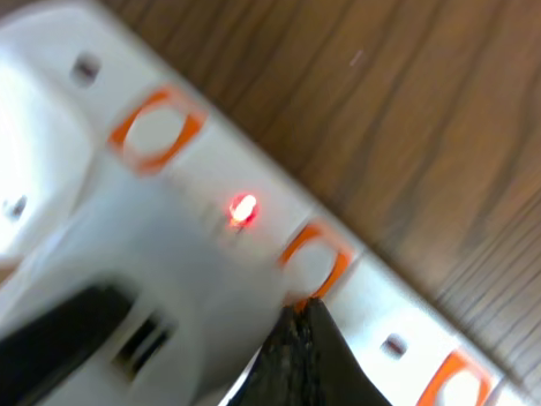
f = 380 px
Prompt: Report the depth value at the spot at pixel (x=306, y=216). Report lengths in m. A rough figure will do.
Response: Around 0.10 m.

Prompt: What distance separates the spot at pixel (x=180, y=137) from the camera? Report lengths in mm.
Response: Around 100 mm.

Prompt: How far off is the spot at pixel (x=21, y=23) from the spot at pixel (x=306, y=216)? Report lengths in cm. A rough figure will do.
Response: Around 9 cm.

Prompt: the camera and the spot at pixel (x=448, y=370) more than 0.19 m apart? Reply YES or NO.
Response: NO.

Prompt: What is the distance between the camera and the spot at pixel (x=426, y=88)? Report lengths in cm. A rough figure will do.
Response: Around 11 cm.

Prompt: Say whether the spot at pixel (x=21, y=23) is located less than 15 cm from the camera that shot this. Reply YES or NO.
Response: YES.

